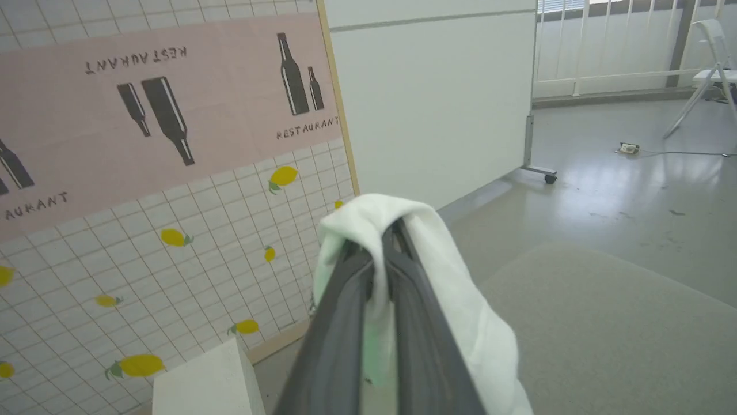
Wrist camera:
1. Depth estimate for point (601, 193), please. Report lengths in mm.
1403 mm, roughly.
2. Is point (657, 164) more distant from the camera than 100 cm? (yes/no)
Yes.
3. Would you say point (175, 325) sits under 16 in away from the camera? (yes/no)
No.
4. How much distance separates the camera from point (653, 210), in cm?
Roughly 122.1 cm.
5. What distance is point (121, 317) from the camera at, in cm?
I'd say 63.2 cm.
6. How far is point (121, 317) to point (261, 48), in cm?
It's about 69.6 cm.
